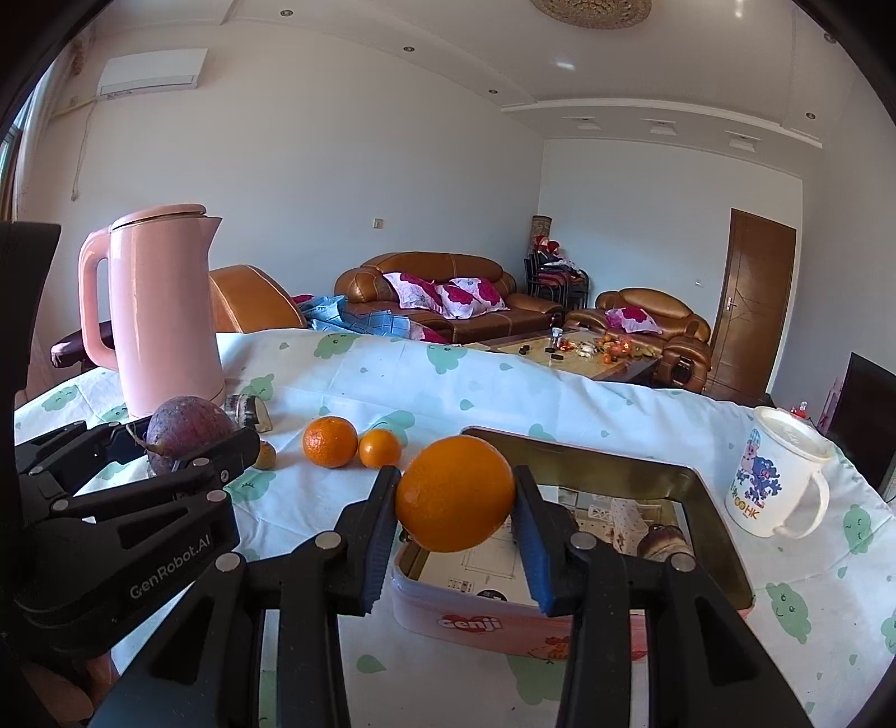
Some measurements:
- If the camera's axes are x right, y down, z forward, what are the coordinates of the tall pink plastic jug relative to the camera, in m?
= (-0.295, -0.029, 0.259)
